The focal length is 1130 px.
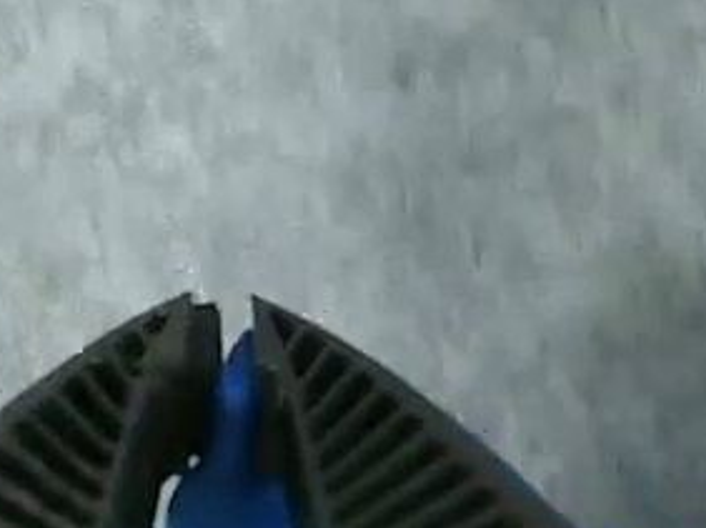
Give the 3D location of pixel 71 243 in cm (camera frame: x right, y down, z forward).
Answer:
(-4.8, -0.3, 19.3)

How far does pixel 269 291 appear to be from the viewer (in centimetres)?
18.5

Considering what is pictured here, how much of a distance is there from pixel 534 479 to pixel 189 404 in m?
0.069

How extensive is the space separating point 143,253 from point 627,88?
0.083m

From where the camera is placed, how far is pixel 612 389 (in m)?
0.173

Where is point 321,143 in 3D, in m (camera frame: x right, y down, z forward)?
(-0.005, -0.020, 0.185)

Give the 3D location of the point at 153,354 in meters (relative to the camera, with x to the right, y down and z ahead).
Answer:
(-0.021, 0.010, 0.121)

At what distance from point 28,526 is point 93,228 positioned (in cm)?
10.1

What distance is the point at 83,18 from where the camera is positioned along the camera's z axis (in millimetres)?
195

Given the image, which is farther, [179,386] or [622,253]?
[622,253]

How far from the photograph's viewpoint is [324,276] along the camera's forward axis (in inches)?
7.23

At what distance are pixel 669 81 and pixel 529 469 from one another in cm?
6.3

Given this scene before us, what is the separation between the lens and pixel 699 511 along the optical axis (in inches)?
6.65

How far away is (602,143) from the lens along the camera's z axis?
0.176 meters

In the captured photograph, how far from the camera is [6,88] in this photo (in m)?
0.197

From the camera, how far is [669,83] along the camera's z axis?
0.174m

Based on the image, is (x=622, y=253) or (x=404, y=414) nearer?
(x=404, y=414)

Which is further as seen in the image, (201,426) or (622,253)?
(622,253)

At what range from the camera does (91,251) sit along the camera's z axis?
0.630 feet

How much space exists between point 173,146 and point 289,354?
0.248ft
